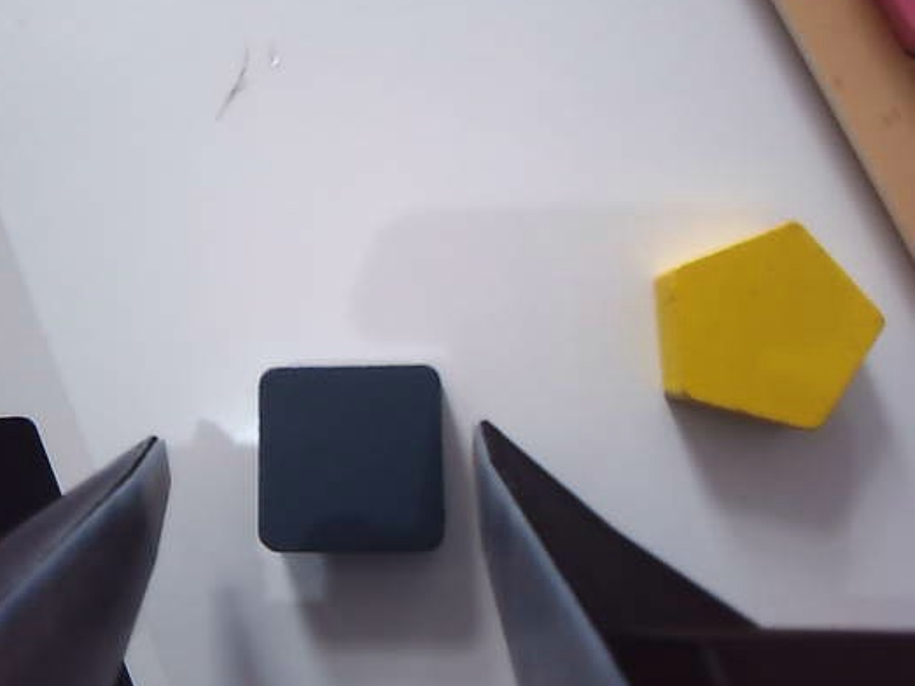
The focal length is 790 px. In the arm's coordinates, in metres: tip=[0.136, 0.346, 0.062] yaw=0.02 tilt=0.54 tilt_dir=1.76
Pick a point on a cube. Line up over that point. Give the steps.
Cube: pixel (350, 457)
Going straight down, the gripper lands at: (318, 451)
Error right in the image ≈ 0.005 m
Error up in the image ≈ -0.001 m
Image right, in the arm's axes = (cos(yaw), sin(yaw)) = (cos(0.02), sin(0.02)) = (1.000, 0.020)
Image up, in the arm's axes = (-sin(yaw), cos(yaw)) = (-0.020, 1.000)
Move = error right × image right + error up × image up = 0.005 × (1.000, 0.020) + (-0.001) × (-0.020, 1.000) = (0.005, -0.001) m
Target = tip + move = (0.136, 0.346) + (0.005, -0.001) = (0.141, 0.345) m
Distance to move = √(0.005² + (-0.001)²) = 0.005 m
Lined up already (within 0.02 m)? 0.005 < 0.02, so yes
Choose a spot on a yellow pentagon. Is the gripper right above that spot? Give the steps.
Yellow pentagon: pixel (767, 326)
Going straight down, the gripper lands at: (318, 451)
Error right in the image ≈ 0.074 m
Error up in the image ≈ 0.027 m
Image right, in the arm's axes = (cos(yaw), sin(yaw)) = (cos(0.02), sin(0.02)) = (1.000, 0.020)
Image up, in the arm's axes = (-sin(yaw), cos(yaw)) = (-0.020, 1.000)
Move = error right × image right + error up × image up = 0.074 × (1.000, 0.020) + 0.027 × (-0.020, 1.000) = (0.073, 0.028) m
Target = tip + move = (0.136, 0.346) + (0.073, 0.028) = (0.209, 0.374) m
Distance to move = √(0.073² + 0.028²) = 0.078 m
Lined up (within 0.02 m)? 0.078 ≥ 0.02, so no
